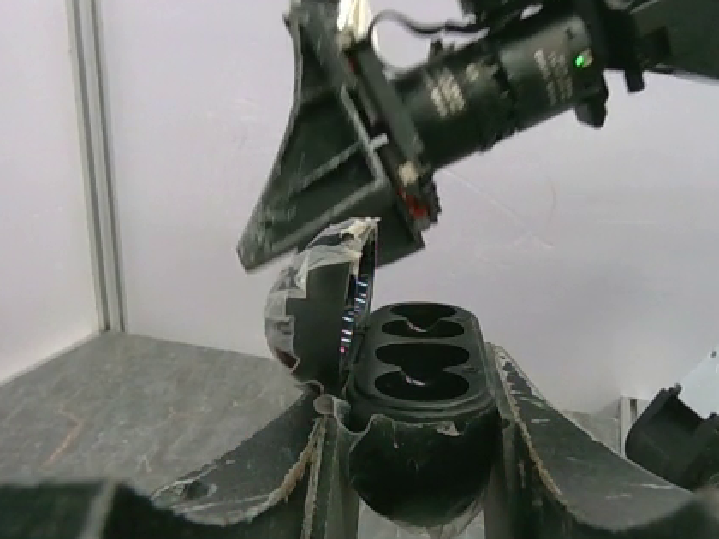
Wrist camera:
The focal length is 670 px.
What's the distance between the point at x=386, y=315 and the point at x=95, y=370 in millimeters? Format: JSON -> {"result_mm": 798}
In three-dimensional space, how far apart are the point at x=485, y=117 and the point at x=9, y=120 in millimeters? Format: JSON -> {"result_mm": 692}
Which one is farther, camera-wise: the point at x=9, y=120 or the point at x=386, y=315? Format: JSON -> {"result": "point at x=9, y=120"}
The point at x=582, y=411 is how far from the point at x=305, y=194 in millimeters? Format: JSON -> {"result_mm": 618}
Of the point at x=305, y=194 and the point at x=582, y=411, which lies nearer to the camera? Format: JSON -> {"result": "point at x=305, y=194"}
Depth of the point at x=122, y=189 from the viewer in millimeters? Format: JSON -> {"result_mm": 972}
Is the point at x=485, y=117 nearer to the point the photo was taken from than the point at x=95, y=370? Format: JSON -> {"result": true}
